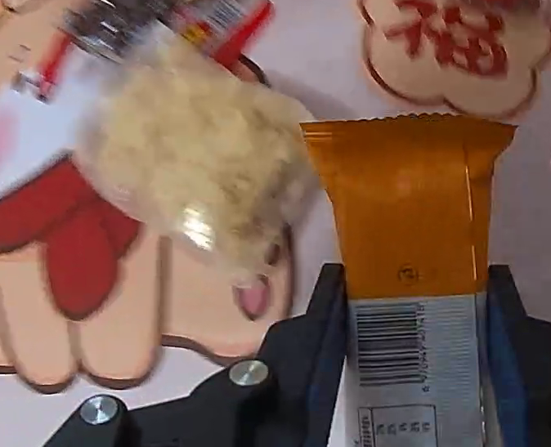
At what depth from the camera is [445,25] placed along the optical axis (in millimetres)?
181

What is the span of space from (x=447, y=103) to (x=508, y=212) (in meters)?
0.047

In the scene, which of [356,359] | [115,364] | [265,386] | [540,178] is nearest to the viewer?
[265,386]

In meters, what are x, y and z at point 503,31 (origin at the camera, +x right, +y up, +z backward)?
(0.089, 0.076, -0.174)

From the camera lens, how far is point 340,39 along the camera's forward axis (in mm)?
192

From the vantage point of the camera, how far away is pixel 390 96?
182 millimetres

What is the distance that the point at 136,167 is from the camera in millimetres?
168

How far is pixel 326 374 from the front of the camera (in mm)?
90

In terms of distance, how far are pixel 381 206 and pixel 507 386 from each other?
0.157 ft

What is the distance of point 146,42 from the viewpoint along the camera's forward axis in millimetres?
181

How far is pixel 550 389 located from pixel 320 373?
0.129 ft

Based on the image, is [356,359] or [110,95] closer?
[356,359]

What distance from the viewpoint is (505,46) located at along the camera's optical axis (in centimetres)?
17.3

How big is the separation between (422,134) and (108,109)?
119 millimetres

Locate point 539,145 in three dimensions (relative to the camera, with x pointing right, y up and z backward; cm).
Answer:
(9.5, 2.8, -16.3)

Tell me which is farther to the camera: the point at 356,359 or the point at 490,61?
the point at 490,61

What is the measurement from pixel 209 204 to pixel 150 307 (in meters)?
0.059

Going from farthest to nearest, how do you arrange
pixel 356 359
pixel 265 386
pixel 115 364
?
pixel 115 364 → pixel 356 359 → pixel 265 386

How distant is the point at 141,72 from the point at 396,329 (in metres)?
0.129

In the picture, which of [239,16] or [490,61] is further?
[239,16]

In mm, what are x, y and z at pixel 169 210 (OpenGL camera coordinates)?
(-35, 4, -162)

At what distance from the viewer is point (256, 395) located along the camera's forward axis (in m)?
0.078

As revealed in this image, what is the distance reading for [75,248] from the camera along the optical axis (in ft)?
0.677
